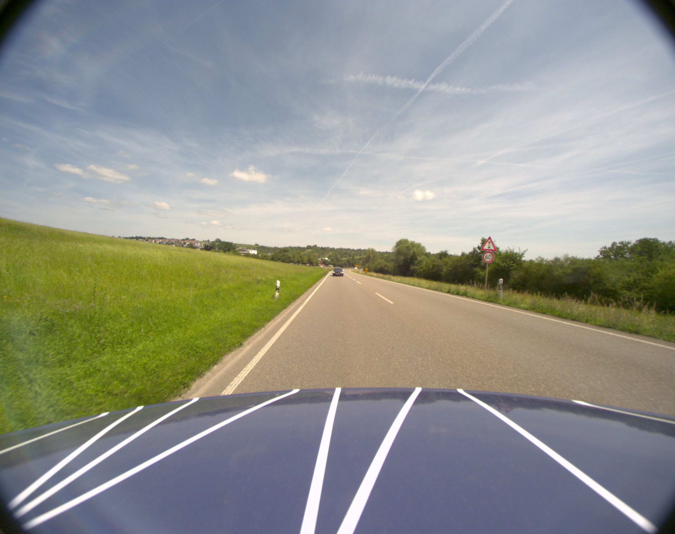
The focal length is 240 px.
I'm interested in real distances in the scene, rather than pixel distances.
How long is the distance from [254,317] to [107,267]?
844 centimetres

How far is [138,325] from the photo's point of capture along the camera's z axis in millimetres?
5313

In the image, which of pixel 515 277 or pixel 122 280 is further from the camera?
pixel 515 277

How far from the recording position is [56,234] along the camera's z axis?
22.1 m

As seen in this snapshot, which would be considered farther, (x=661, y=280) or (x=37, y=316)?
(x=661, y=280)

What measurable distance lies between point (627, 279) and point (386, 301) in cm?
3225

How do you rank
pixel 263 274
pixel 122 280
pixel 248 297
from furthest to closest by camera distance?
pixel 263 274 → pixel 248 297 → pixel 122 280

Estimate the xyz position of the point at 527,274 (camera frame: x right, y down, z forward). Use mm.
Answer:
(30102, 760, 37818)

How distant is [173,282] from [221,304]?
3.70m

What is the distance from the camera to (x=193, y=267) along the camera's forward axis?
1560 cm

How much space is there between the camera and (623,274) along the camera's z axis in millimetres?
26369

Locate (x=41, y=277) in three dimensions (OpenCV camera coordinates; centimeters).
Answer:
(-823, 23, 657)

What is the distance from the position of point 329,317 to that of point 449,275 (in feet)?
188

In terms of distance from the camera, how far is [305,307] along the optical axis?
9.78 meters

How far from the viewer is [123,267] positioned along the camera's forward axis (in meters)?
10.5

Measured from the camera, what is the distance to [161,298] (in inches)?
301

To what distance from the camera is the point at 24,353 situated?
3.74m

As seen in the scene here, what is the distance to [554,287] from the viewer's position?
106 ft

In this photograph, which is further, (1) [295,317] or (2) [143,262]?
(2) [143,262]

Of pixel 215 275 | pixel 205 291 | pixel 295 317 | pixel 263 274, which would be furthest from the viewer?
pixel 263 274

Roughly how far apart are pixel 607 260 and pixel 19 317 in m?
46.8

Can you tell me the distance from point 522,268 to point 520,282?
373 cm

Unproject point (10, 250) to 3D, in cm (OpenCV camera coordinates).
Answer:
(-1311, -77, 947)
